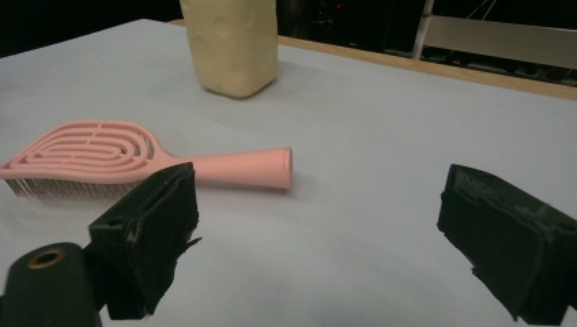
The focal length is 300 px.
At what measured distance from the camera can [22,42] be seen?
62.3 cm

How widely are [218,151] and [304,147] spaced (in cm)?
7.9

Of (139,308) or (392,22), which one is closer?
(139,308)

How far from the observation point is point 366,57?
490 millimetres

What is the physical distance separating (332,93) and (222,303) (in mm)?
265

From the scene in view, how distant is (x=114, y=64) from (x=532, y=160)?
527 mm

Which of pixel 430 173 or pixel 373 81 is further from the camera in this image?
pixel 373 81

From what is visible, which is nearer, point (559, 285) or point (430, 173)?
point (559, 285)

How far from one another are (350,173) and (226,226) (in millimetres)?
108

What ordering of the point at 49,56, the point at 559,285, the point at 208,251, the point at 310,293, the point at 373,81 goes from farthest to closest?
the point at 49,56 → the point at 373,81 → the point at 208,251 → the point at 310,293 → the point at 559,285

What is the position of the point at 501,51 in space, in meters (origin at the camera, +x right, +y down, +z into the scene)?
(1.012, -0.532, 1.392)

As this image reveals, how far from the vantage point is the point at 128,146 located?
0.759 feet

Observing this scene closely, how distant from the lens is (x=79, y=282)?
0.172 feet

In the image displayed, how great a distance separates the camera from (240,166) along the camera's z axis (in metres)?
0.212

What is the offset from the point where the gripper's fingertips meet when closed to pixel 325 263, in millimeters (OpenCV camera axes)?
(15, 55, 70)

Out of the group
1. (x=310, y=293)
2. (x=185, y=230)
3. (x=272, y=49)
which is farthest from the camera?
(x=272, y=49)

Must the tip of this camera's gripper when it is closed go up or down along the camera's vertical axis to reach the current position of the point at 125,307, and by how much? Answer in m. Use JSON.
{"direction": "down", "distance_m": 0.025}

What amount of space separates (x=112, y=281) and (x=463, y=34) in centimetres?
176.3

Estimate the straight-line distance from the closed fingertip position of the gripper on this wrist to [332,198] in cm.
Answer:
11.6

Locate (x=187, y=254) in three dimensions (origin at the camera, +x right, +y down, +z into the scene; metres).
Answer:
(-0.065, 0.058, 0.190)

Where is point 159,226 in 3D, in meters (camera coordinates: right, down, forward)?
(-0.031, 0.015, 0.071)

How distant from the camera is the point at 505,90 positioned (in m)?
0.348

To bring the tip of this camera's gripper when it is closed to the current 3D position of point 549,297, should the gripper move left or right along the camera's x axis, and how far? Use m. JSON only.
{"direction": "right", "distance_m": 0.047}

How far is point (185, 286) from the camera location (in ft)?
0.568

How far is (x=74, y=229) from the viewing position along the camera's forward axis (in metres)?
0.207

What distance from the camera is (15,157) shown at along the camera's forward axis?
22.4cm

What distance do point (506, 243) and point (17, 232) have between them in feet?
0.917
